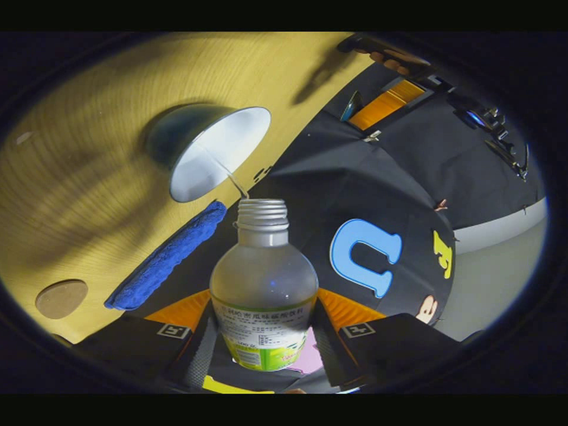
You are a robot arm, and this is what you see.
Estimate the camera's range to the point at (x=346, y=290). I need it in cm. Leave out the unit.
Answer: 51.9
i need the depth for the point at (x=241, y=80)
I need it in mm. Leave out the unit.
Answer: 126
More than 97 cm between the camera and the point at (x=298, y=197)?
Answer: Nope
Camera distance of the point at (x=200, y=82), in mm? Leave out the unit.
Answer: 91
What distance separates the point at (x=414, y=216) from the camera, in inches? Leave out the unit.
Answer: 25.1
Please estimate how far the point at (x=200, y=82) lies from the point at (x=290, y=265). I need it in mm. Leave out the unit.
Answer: 147
